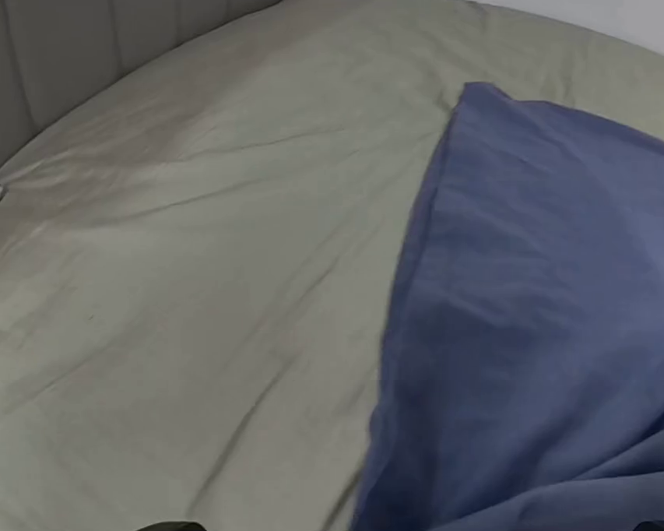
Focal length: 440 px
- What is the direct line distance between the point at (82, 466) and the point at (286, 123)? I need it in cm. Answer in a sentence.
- The 3D distance between the point at (82, 466) and the point at (286, 123) comes to 31.4 centimeters.
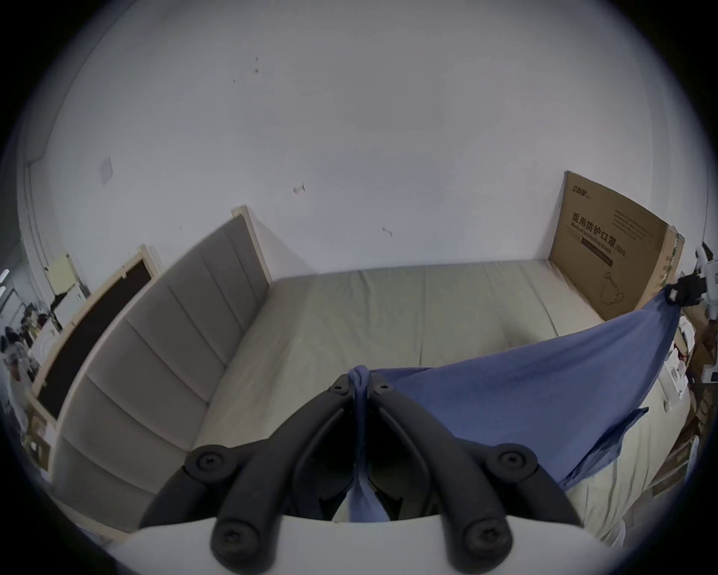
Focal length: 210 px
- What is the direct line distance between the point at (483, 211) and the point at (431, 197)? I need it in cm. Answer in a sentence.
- The 3D distance between the point at (483, 211) and the point at (431, 197) comes to 24.3 centimeters.
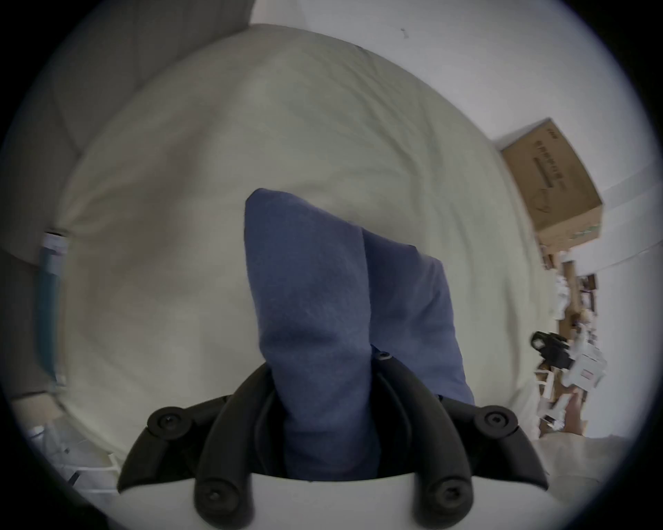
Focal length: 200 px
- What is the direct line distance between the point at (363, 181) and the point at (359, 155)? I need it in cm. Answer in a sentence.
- The 3D distance between the point at (363, 181) and the point at (359, 155) comes to 4.4 centimeters.
